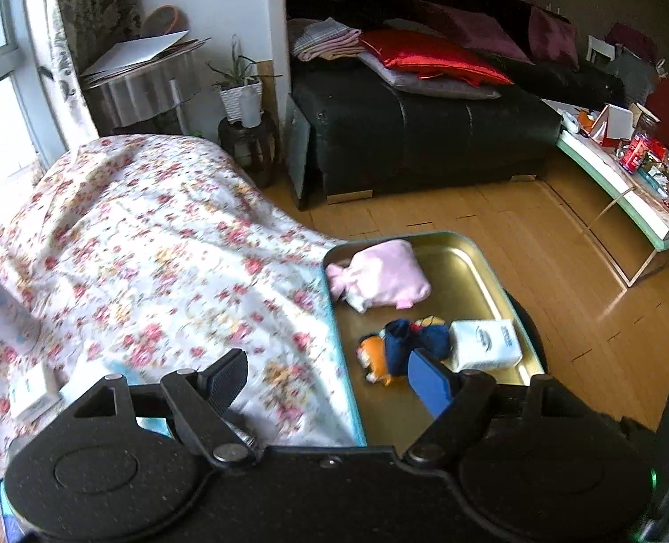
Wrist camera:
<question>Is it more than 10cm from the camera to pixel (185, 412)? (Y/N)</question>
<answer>N</answer>
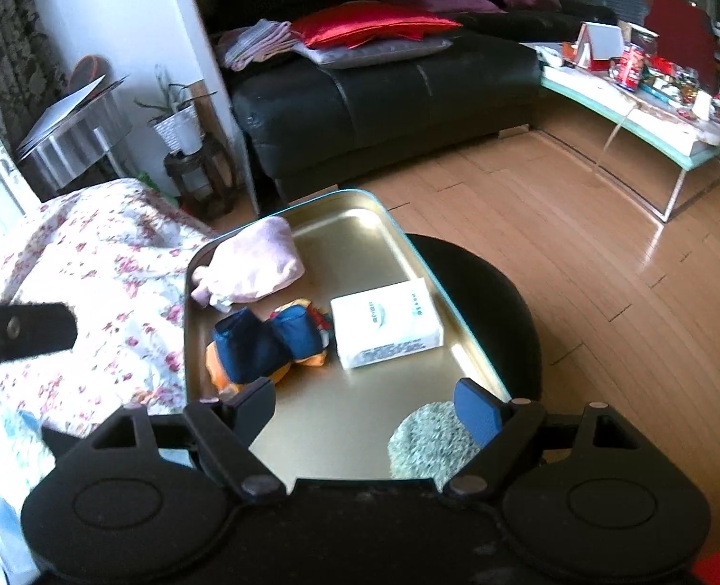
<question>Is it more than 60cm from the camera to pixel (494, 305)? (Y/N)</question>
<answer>N</answer>
